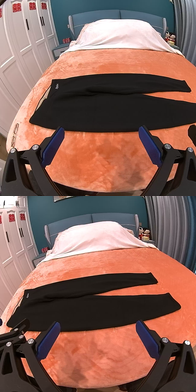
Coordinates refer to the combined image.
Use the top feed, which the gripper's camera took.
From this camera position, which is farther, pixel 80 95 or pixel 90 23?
pixel 90 23

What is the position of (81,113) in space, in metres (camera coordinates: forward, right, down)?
(0.363, -0.066, 0.059)

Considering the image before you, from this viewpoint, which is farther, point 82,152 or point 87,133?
point 87,133

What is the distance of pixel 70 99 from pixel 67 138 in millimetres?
185

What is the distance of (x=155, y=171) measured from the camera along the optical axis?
0.568ft

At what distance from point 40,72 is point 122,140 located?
5.273 feet

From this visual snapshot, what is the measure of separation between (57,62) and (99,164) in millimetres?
928

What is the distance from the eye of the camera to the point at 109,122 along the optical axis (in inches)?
12.62

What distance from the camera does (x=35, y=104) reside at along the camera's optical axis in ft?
1.45

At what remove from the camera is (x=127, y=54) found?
2.612 ft

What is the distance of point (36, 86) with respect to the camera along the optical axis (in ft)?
1.90

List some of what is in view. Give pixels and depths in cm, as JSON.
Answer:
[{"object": "orange blanket", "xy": [116, 63], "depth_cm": 66.3}, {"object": "white cover", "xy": [116, 34], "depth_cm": 90.3}]

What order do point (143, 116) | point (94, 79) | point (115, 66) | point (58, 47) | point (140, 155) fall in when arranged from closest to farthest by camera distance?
1. point (140, 155)
2. point (143, 116)
3. point (94, 79)
4. point (115, 66)
5. point (58, 47)

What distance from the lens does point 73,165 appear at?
8.97 inches

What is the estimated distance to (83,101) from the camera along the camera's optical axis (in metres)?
0.41

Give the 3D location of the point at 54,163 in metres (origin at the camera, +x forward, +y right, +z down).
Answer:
(0.230, -0.148, 0.216)

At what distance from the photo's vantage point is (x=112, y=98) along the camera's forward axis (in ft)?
1.30

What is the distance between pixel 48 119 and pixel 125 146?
320 mm
